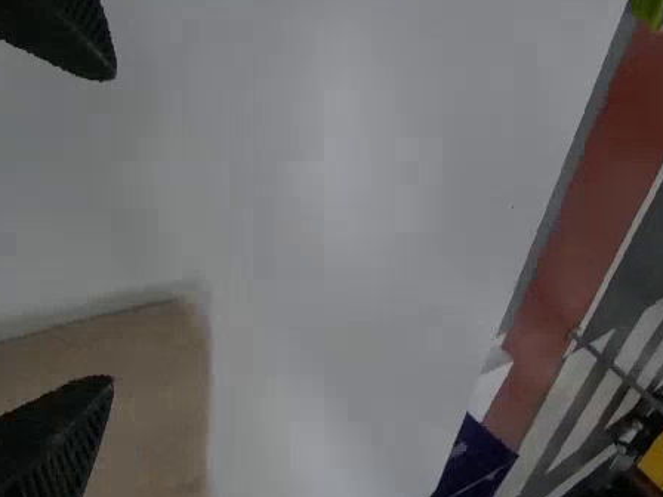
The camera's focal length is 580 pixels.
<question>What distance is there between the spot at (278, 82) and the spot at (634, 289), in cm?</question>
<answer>approximately 405.5 centimeters</answer>
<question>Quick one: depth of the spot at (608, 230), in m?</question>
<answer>approximately 3.001 meters</answer>
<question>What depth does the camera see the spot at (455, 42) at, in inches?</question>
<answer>approximately 15.8 inches</answer>
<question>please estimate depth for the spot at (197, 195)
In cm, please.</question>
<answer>approximately 35.9 centimeters</answer>
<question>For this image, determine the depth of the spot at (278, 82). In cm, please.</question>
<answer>approximately 34.2 centimeters</answer>
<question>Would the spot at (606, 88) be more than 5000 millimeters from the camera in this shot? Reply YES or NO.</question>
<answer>NO</answer>
